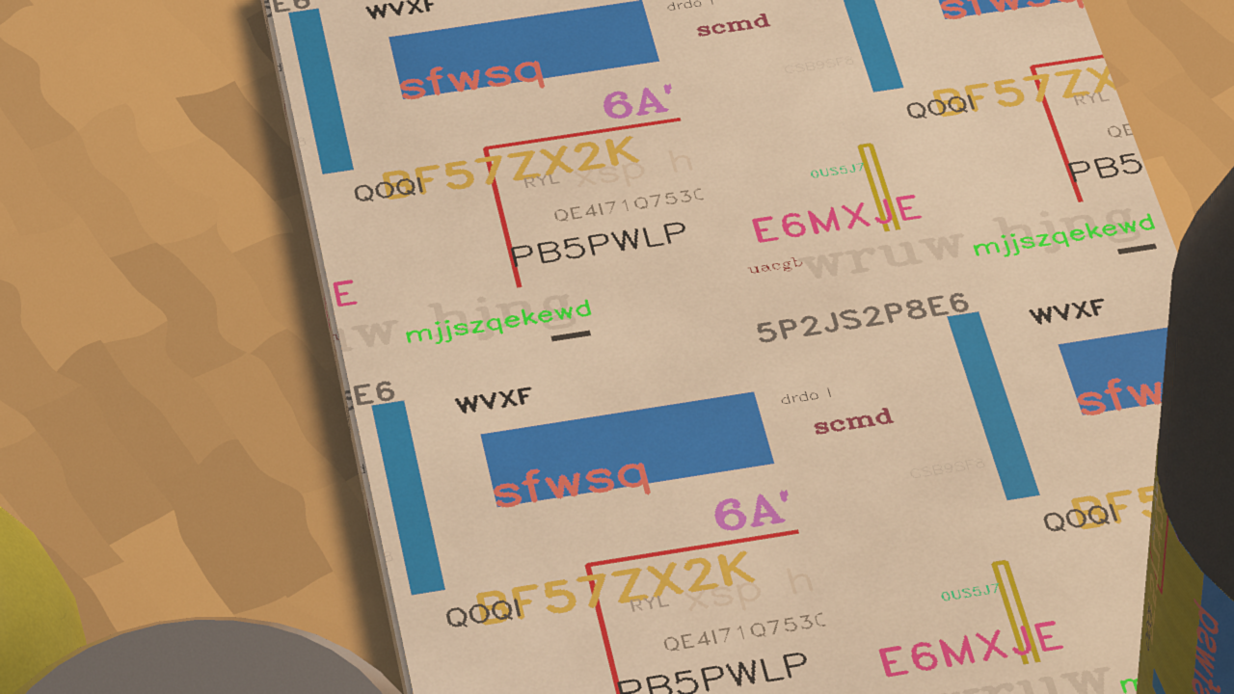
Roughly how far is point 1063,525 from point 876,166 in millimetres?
100

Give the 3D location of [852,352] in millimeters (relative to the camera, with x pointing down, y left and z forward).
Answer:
(1, -45, 938)

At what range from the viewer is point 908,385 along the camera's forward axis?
93.2 cm

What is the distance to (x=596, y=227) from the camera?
0.963 metres

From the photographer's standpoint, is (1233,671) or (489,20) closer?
(1233,671)

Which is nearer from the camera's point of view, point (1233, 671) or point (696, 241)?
point (1233, 671)

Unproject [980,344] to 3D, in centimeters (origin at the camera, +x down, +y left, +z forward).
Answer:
(0.0, -7.0, 93.9)

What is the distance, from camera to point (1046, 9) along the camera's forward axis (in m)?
1.003

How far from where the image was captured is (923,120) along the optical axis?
3.220 feet

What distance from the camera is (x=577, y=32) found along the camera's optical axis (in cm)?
100.2

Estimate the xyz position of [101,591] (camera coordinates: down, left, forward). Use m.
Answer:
(0.046, 0.096, 0.914)

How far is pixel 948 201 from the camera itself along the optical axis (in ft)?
3.168

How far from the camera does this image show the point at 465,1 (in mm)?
1009

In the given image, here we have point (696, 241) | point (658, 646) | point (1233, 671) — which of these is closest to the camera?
point (1233, 671)

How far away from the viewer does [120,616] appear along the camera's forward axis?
91.0 centimetres

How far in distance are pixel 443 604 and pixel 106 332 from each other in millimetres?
105

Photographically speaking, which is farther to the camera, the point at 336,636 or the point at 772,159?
the point at 772,159

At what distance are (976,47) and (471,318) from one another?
0.410ft

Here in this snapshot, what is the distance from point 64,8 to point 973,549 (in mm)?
243

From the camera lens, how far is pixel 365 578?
91.4 centimetres

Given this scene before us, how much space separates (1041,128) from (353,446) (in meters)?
0.155

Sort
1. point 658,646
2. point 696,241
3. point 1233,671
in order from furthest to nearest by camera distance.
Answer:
point 696,241 → point 658,646 → point 1233,671

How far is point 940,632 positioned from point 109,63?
23.2cm
